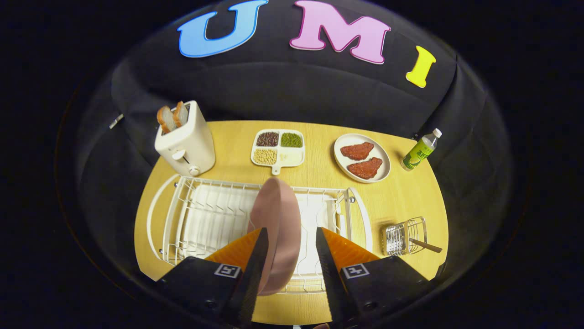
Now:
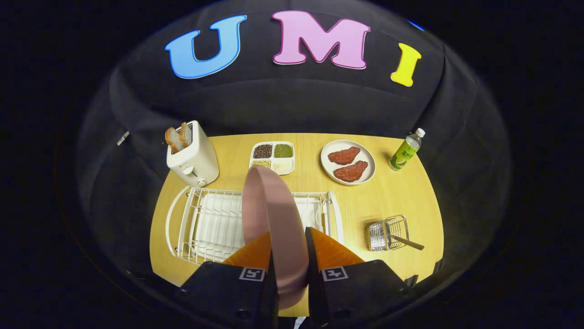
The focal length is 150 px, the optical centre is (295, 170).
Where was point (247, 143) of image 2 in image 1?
[250, 129]
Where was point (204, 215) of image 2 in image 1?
[194, 211]
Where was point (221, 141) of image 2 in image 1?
[221, 126]
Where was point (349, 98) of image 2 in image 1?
[364, 91]
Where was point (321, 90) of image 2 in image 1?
[337, 79]
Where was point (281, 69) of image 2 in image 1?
[296, 54]
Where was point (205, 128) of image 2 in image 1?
[205, 111]
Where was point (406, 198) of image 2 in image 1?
[417, 200]
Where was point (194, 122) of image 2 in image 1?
[192, 102]
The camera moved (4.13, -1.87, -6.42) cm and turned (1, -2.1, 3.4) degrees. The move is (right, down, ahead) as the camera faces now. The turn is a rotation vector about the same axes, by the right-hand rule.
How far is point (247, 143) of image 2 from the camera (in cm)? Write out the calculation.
In image 1: (250, 129)
Lens distortion: too large to triangulate
Estimated depth ≈ 56.3 cm
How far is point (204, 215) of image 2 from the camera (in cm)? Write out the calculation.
In image 1: (194, 211)
Lens distortion: too large to triangulate
Estimated depth ≈ 36.2 cm
